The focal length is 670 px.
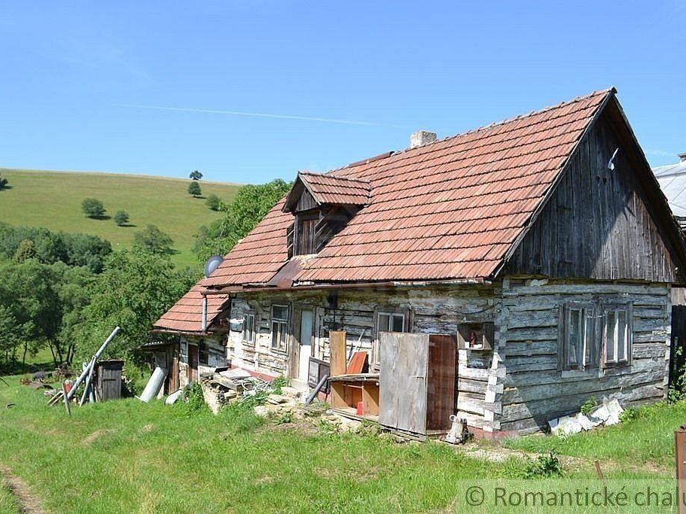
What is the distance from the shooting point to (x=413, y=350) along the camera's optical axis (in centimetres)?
1128

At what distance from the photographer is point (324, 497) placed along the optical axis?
8681 mm

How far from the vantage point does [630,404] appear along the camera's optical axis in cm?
1363

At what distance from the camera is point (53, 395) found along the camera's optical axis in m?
23.6

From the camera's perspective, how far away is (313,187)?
1590 cm

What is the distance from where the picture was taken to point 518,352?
1133cm

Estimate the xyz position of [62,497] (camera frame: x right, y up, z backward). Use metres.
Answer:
(-4.44, -3.80, -10.56)

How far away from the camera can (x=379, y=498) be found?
8.27 meters

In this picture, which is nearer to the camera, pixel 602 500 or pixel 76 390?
pixel 602 500

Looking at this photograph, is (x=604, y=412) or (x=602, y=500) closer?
(x=602, y=500)

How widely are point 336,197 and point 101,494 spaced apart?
838 cm

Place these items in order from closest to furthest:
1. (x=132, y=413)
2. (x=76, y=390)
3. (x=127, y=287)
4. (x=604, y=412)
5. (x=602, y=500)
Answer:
(x=602, y=500) < (x=604, y=412) < (x=132, y=413) < (x=76, y=390) < (x=127, y=287)

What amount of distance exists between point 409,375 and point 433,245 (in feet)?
8.43

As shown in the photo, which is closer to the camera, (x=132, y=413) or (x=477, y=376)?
(x=477, y=376)

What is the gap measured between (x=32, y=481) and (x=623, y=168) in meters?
12.8

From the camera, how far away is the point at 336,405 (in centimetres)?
1354

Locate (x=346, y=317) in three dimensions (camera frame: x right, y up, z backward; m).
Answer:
(0.08, -1.31, -14.26)

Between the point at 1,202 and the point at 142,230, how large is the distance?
705 inches

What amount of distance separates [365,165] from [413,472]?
1153cm

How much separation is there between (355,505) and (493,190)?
683 centimetres

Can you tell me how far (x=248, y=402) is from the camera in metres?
14.9

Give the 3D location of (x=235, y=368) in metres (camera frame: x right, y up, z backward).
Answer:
(-3.07, -3.18, -19.03)

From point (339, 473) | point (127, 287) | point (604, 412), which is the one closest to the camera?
point (339, 473)
